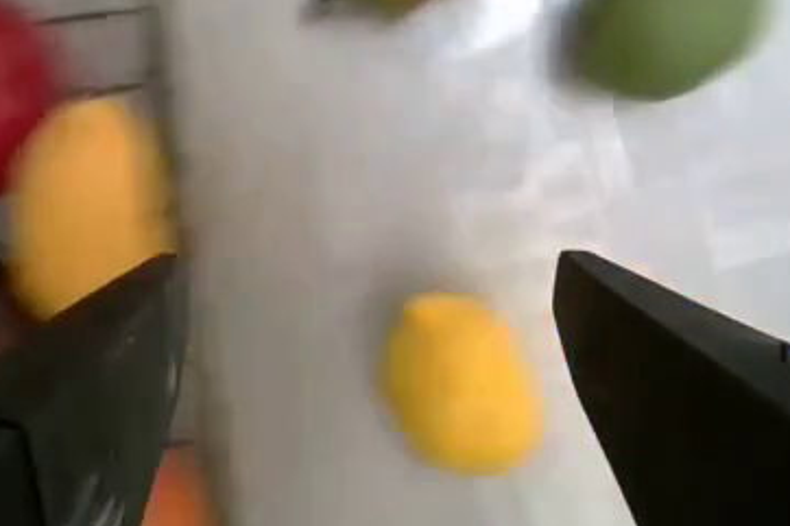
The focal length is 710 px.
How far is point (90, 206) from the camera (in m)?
0.211
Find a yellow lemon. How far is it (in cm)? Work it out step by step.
Location: (461, 389)
Edges: (417, 297), (499, 470)
Size in the image = √((499 − 417)² + (470 − 297)²) = 191 px
True size ≈ 6.8 cm
Distance from the camera = focal length × true size ÷ size in the image = 710 × 6.8 ÷ 191 = 25.3 cm
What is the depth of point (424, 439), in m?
0.254
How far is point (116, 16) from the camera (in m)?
0.273
